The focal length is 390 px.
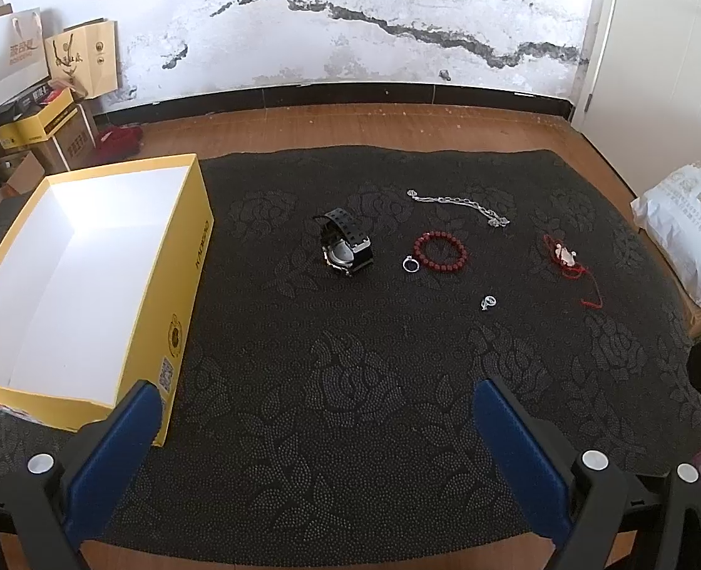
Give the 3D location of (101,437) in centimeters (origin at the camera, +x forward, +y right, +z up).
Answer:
(7.2, -5.8, -3.7)

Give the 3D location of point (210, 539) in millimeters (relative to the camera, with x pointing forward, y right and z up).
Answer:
(255, -111, -215)

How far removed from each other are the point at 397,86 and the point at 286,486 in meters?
1.692

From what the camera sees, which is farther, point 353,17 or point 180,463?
point 353,17

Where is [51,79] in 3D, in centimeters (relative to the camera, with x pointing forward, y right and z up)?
(102.0, -117.5, 82.1)

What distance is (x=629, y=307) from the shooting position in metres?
0.421

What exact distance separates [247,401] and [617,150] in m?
1.873

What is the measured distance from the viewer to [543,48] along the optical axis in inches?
56.56

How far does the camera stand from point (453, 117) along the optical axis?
1.596 m

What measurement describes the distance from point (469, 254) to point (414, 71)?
4.647 ft

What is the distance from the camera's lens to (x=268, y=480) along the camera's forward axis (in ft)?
0.966

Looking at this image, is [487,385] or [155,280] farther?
[155,280]

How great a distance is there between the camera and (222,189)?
53.0 centimetres

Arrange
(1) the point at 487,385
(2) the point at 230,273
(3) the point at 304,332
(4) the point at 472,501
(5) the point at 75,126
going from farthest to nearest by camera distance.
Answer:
(5) the point at 75,126, (2) the point at 230,273, (3) the point at 304,332, (4) the point at 472,501, (1) the point at 487,385

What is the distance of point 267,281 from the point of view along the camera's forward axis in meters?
0.428

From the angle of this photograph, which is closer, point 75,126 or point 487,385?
point 487,385

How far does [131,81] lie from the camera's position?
1360 millimetres

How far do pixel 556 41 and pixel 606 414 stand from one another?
1851mm

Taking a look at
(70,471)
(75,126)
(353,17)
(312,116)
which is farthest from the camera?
(312,116)

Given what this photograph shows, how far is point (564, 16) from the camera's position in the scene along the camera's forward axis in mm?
1291

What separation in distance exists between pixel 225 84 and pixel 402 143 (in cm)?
82.8

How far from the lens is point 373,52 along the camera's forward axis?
145.2 centimetres

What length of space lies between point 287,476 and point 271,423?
5.2 cm
